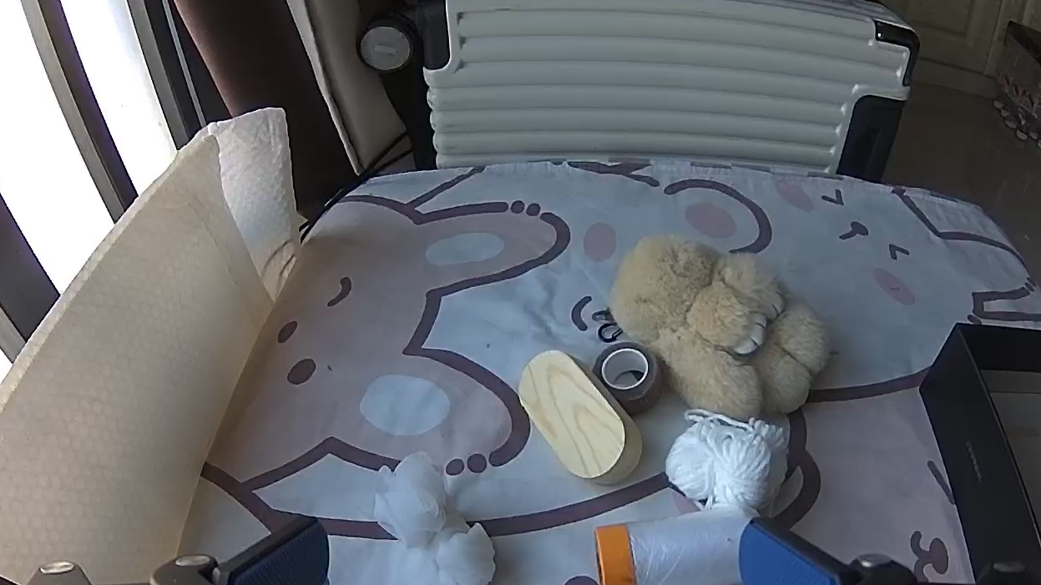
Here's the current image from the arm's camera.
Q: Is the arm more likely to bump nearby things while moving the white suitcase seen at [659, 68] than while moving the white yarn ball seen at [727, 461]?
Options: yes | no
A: yes
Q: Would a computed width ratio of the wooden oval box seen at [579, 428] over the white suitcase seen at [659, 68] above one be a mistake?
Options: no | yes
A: yes
